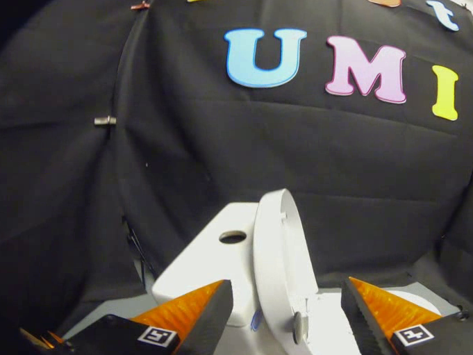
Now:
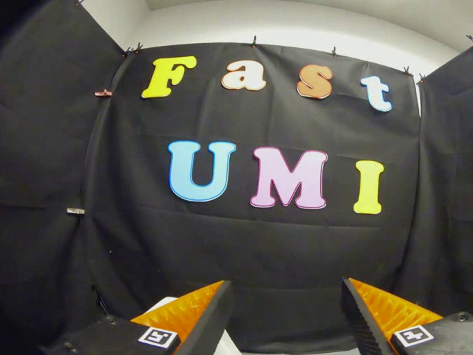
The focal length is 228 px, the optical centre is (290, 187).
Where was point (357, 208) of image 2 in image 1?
[435, 110]
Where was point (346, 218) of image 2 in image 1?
[425, 120]
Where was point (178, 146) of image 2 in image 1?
[237, 34]
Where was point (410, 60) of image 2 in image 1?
[463, 1]
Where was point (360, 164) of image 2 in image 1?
[436, 69]
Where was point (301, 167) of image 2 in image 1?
[379, 59]
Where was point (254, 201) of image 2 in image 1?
[330, 87]
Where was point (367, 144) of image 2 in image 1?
[441, 53]
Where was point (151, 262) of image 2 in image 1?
[200, 168]
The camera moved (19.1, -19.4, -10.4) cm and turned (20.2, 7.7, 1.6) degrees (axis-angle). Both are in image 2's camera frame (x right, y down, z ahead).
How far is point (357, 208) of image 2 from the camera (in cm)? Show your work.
Same point in image 1: (435, 110)
Lens distortion: too large to triangulate
Depth by eye ≈ 107.9 cm
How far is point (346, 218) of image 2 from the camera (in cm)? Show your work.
Same point in image 1: (425, 120)
Lens distortion: too large to triangulate
Depth by eye ≈ 106.1 cm
